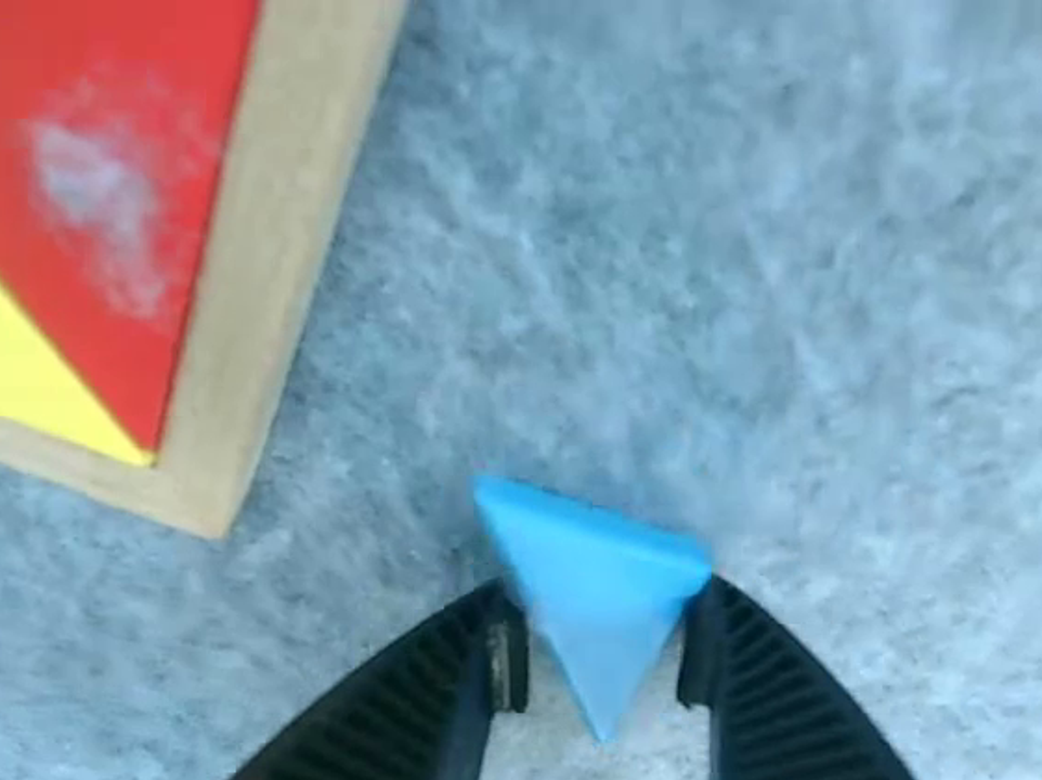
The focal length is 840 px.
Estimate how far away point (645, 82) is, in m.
0.081
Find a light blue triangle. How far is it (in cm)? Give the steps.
Position in the image: (591, 559)
Edges: (527, 617), (676, 533)
Span in the image = sqrt((676 - 527)**2 + (617 - 533)**2) = 171 px
Actual span ~ 2.3 cm
Depth = focal length * actual span / span in the image = 840 * 2.3 / 171 = 11.3 cm
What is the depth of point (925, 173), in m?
0.083
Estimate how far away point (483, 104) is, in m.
0.083
